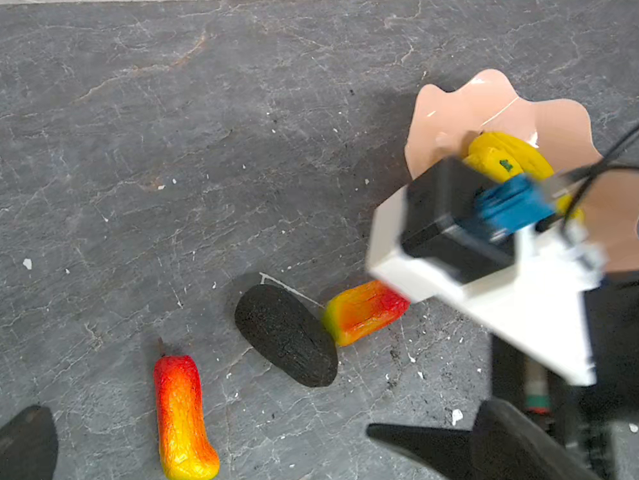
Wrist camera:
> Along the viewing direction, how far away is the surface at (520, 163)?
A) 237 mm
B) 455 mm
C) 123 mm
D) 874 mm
B
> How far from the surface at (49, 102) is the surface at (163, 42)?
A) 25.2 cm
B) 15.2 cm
B
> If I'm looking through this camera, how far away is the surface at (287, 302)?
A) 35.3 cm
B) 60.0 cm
A
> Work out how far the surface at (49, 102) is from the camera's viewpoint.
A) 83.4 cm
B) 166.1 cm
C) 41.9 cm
C
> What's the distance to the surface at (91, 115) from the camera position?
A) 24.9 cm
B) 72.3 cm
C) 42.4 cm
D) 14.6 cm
C
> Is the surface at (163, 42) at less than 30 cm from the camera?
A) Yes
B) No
B
